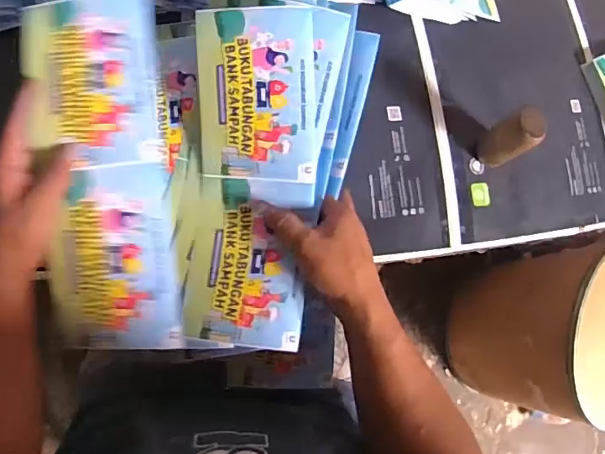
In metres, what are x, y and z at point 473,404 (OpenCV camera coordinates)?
(0.503, 0.494, 1.337)

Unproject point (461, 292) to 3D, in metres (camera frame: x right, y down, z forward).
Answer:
(0.420, 0.175, 1.295)

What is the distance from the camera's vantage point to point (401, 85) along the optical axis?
1.926 feet

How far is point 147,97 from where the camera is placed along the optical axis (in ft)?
1.31

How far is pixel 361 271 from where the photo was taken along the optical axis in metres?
0.43

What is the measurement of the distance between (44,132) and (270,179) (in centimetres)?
20.4

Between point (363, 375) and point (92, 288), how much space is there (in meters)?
0.24

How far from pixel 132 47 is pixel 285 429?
1.184 ft

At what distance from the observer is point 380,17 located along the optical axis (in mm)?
596

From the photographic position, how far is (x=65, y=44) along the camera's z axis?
1.252 feet

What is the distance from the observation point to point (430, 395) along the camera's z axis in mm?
420

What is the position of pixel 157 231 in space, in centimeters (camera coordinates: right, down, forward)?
(-11.5, 0.4, 40.0)

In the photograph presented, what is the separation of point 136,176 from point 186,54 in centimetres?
16.4

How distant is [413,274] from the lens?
134.4cm

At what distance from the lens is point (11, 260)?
1.194 feet

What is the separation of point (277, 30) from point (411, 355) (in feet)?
0.98

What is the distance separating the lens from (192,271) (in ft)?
1.55
